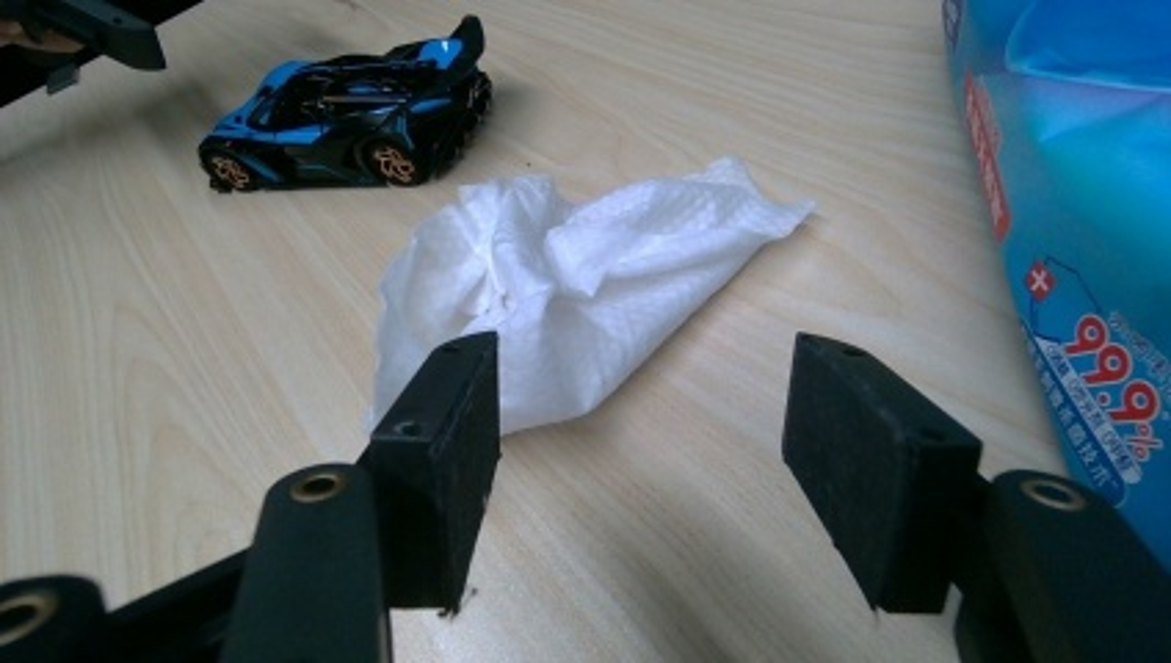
**Question:** To check whether a tray fits between them, you run a ruler from the car toward the wipe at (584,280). Which way in the picture does it point, left or right?
1) right 2) left
**Answer:** 1)

**Question:** If we keep only the pixel columns to the right of the wipe's center, is the car's center kept?
1) yes 2) no
**Answer:** 2)

